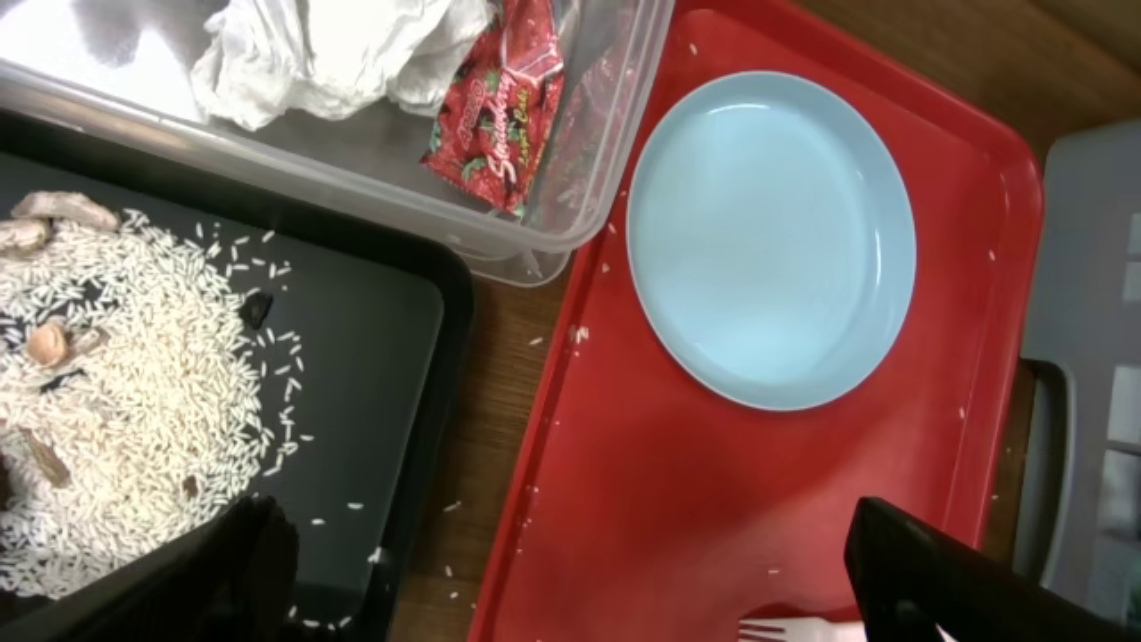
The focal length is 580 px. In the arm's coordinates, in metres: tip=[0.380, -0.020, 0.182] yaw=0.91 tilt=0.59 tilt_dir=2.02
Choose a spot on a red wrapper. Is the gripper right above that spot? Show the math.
Red wrapper: at (501, 100)
Where the gripper would land: (455, 418)
Gap right in the image ≈ 0.016 m
Gap up in the image ≈ 0.150 m
Image right, in the arm's axes = (cos(yaw), sin(yaw)) = (cos(0.91), sin(0.91)) = (0.614, 0.790)
Image up, in the arm's axes = (-sin(yaw), cos(yaw)) = (-0.790, 0.614)
Move = gap right × image right + gap up × image up = 0.016 × (0.614, 0.790) + 0.150 × (-0.790, 0.614) = (-0.109, 0.105) m
New position = tip + move = (0.380, -0.020) + (-0.109, 0.105) = (0.271, 0.085) m
Length of the move = √((-0.109)² + 0.105²) = 0.151 m
Lined up (within 0.02 m)? 0.151 ≥ 0.02, so no
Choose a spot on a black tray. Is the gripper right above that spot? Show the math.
Black tray: at (378, 302)
Where the gripper would land: (455, 418)
Gap right in the image ≈ -0.037 m
Gap up in the image ≈ 0.054 m
Image right, in the arm's axes = (cos(yaw), sin(yaw)) = (cos(0.91), sin(0.91)) = (0.614, 0.790)
Image up, in the arm's axes = (-sin(yaw), cos(yaw)) = (-0.790, 0.614)
Move = gap right × image right + gap up × image up = -0.037 × (0.614, 0.790) + 0.054 × (-0.790, 0.614) = (-0.065, 0.004) m
New position = tip + move = (0.380, -0.020) + (-0.065, 0.004) = (0.315, -0.016) m
Length of the move = √((-0.065)² + 0.004²) = 0.065 m
Lined up (within 0.02 m)? 0.065 ≥ 0.02, so no
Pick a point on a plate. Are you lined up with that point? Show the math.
Plate: at (771, 239)
Where the gripper would land: (455, 418)
Gap right in the image ≈ 0.176 m
Gap up in the image ≈ 0.098 m
Image right, in the arm's axes = (cos(yaw), sin(yaw)) = (cos(0.91), sin(0.91)) = (0.614, 0.790)
Image up, in the arm's axes = (-sin(yaw), cos(yaw)) = (-0.790, 0.614)
Move = gap right × image right + gap up × image up = 0.176 × (0.614, 0.790) + 0.098 × (-0.790, 0.614) = (0.031, 0.199) m
New position = tip + move = (0.380, -0.020) + (0.031, 0.199) = (0.411, 0.179) m
Length of the move = √(0.031² + 0.199²) = 0.201 m
Lined up (within 0.02 m)? 0.201 ≥ 0.02, so no
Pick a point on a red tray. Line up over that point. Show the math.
Red tray: at (683, 496)
Where the gripper would land: (455, 418)
Gap right in the image ≈ 0.121 m
Gap up in the image ≈ -0.044 m
Image right, in the arm's axes = (cos(yaw), sin(yaw)) = (cos(0.91), sin(0.91)) = (0.614, 0.790)
Image up, in the arm's axes = (-sin(yaw), cos(yaw)) = (-0.790, 0.614)
Move = gap right × image right + gap up × image up = 0.121 × (0.614, 0.790) + (-0.044) × (-0.790, 0.614) = (0.109, 0.069) m
New position = tip + move = (0.380, -0.020) + (0.109, 0.069) = (0.489, 0.049) m
Length of the move = √(0.109² + 0.069²) = 0.129 m
Lined up before the move (within 0.02 m)? 0.129 ≥ 0.02, so no
